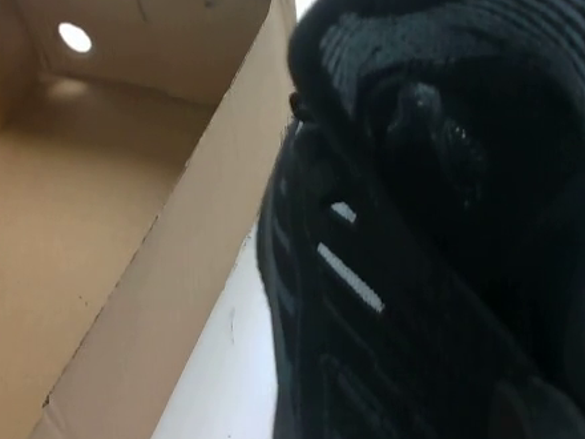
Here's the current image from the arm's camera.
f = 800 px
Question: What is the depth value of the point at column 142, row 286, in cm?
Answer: 36.6 cm

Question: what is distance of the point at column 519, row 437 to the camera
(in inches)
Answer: 3.6 in

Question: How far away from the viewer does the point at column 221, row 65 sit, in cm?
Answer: 53.6 cm

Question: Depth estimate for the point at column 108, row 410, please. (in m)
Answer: 0.366 m

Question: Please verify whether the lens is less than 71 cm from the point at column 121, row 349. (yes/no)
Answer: yes

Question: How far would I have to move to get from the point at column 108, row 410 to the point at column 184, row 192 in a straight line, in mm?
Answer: 108 mm

